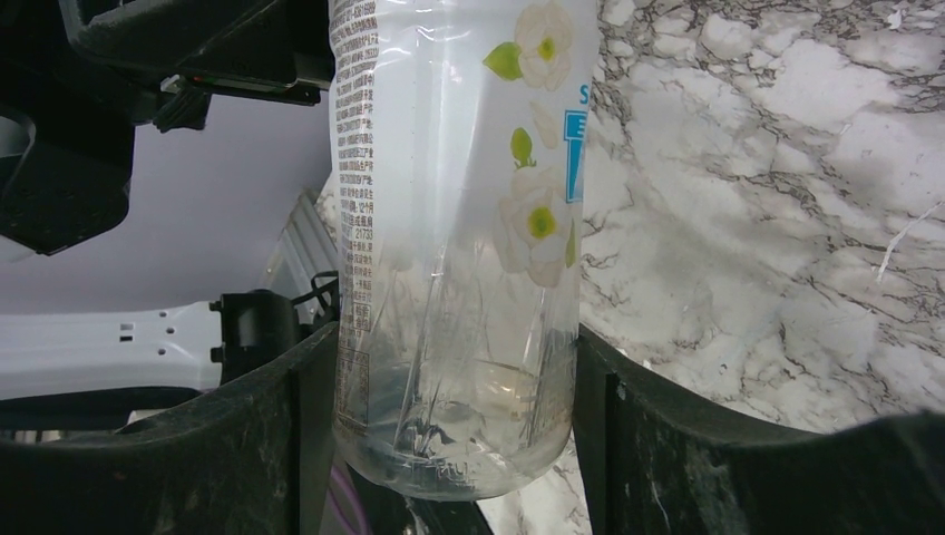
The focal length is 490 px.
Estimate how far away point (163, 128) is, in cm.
22.6
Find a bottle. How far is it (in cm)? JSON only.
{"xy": [460, 89], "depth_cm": 9.2}
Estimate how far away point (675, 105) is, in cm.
31.8
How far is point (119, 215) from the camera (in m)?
0.246
